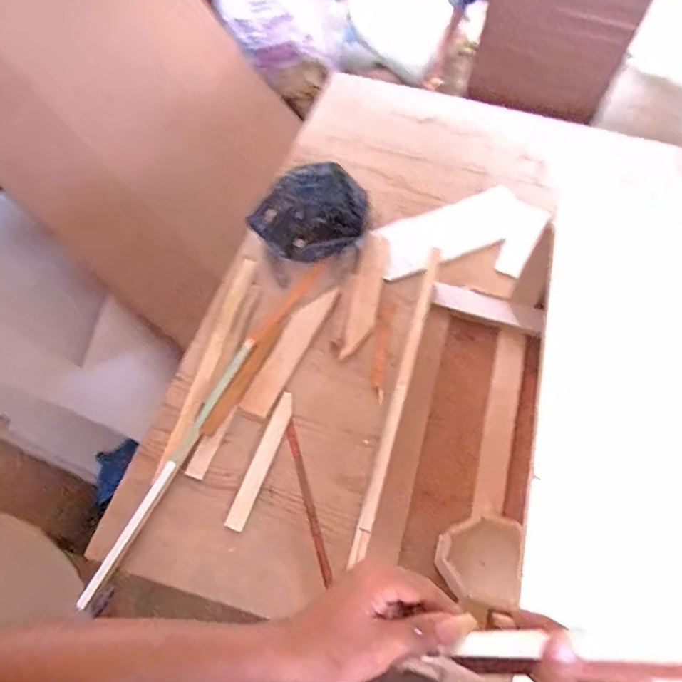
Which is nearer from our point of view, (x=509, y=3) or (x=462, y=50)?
(x=509, y=3)

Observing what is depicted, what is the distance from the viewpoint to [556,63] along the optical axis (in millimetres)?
1544

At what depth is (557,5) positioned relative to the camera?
145.5 centimetres

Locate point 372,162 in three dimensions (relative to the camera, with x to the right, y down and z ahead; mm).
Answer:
(67, -378, 1098)

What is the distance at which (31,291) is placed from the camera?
1.275 meters

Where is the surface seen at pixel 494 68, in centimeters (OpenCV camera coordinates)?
(47.3, -83.7, 159.0)

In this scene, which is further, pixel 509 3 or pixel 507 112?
pixel 509 3

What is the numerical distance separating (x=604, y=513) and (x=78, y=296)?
1292 millimetres

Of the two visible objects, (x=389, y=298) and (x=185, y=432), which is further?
(x=389, y=298)

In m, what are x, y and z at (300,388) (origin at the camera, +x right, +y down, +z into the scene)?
(-0.066, 0.076, 0.838)

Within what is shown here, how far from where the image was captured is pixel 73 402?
4.774ft

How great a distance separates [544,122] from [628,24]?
55.1 centimetres

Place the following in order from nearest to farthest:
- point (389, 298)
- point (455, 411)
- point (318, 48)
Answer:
point (455, 411)
point (389, 298)
point (318, 48)

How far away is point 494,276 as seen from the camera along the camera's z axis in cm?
99.3

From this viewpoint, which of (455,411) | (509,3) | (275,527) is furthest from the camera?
(509,3)

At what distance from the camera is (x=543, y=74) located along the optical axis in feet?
5.151

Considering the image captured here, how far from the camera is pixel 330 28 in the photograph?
201.0 cm

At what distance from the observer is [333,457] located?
784mm

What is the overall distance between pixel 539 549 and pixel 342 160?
862 millimetres

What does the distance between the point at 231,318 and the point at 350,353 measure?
211mm

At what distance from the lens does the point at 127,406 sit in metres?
1.543

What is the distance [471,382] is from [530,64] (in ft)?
3.958

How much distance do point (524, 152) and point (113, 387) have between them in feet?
4.100
